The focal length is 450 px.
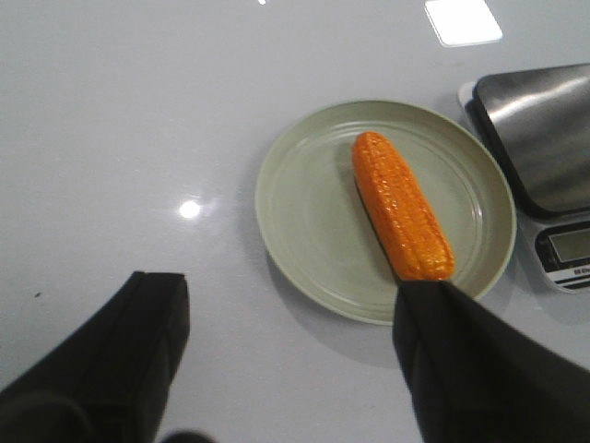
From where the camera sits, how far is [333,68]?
45.2cm

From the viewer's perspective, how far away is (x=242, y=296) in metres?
0.333

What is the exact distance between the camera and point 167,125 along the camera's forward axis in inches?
16.09

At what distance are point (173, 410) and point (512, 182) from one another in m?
0.296

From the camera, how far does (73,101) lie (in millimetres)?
419

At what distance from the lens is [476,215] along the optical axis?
35.9 cm

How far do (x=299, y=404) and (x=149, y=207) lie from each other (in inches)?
7.44

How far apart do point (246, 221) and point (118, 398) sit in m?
0.291

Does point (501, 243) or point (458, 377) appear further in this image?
point (501, 243)

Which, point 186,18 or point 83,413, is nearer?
point 83,413

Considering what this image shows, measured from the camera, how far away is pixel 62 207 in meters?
0.364

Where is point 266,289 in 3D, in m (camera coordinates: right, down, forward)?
(-0.021, 0.066, 0.337)

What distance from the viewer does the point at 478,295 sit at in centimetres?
30.7

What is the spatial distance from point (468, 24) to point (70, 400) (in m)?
0.526

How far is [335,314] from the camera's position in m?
0.329

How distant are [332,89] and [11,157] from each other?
0.289 meters

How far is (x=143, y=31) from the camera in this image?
47.0 centimetres

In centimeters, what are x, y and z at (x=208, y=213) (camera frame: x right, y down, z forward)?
(-7.0, 1.0, 36.6)

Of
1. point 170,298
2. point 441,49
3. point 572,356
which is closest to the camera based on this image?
point 170,298

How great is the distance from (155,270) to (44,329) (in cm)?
8.1

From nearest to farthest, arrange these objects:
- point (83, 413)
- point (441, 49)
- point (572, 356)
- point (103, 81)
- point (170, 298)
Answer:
point (83, 413) < point (170, 298) < point (572, 356) < point (103, 81) < point (441, 49)

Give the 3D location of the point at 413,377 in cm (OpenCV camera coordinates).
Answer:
(2.5, 3.8, 9.7)

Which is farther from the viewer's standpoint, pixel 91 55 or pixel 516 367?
pixel 91 55
